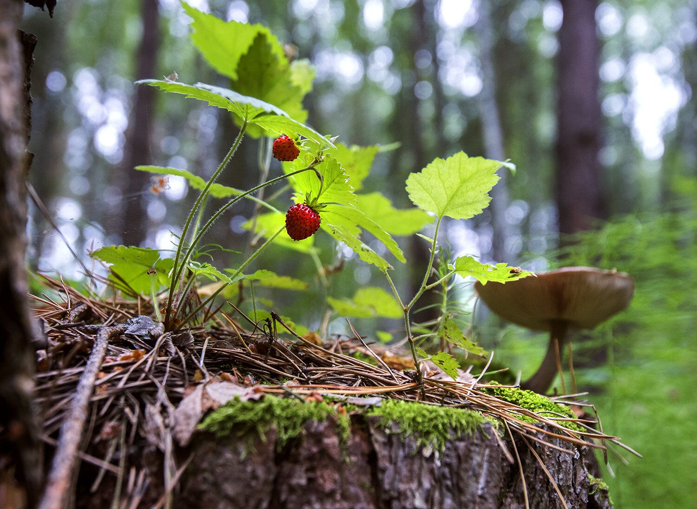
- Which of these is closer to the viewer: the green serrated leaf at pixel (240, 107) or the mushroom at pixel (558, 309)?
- The nearer to the camera, of the green serrated leaf at pixel (240, 107) and the mushroom at pixel (558, 309), is the green serrated leaf.
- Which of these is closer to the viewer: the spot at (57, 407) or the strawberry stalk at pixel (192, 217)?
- The nearer to the camera, of the spot at (57, 407) and the strawberry stalk at pixel (192, 217), is the spot at (57, 407).
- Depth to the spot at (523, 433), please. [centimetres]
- Along the camera's viewing axis, the spot at (523, 433) is 16.7 cm out.
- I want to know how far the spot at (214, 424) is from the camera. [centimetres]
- The camera sees the spot at (214, 424) at a depth of 13.2 cm.
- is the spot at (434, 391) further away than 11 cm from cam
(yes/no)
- Yes
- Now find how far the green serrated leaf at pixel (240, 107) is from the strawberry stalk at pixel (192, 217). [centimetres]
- A straight line from the strawberry stalk at pixel (192, 217) to the green serrated leaf at pixel (240, 107) would be 4.1 cm long.
